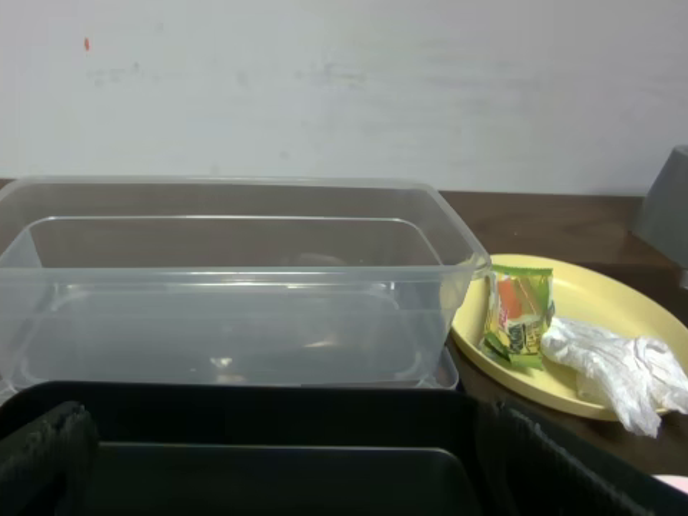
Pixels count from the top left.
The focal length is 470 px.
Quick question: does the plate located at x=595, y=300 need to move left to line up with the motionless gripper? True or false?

true

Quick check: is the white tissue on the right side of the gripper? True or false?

true

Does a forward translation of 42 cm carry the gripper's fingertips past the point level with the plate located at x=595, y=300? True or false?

true

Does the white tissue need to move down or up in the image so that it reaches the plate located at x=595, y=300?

up

